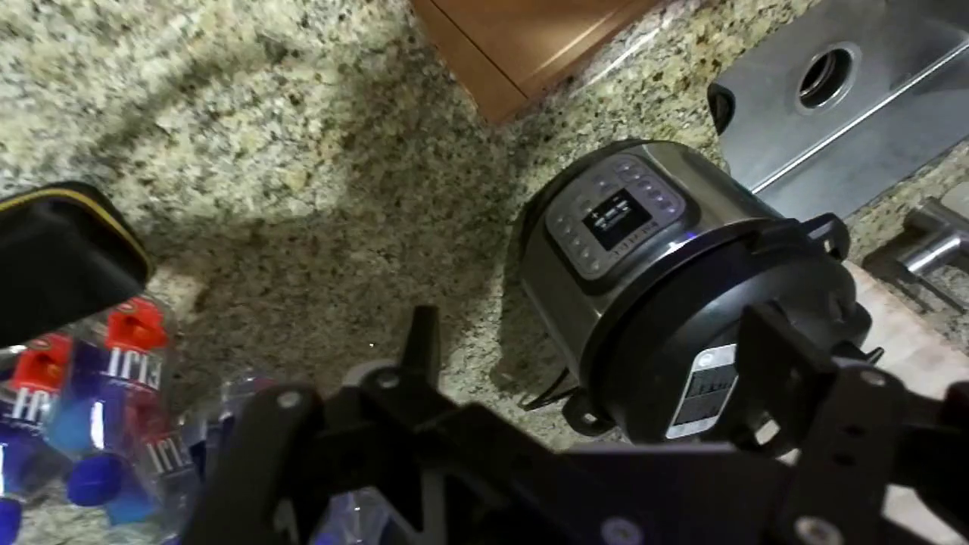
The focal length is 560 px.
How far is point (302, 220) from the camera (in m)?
0.49
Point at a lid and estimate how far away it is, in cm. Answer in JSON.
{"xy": [95, 475], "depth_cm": 41.1}
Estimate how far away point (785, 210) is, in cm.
88.7
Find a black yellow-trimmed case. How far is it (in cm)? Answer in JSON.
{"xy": [76, 263], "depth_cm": 39.6}
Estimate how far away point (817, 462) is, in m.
0.09
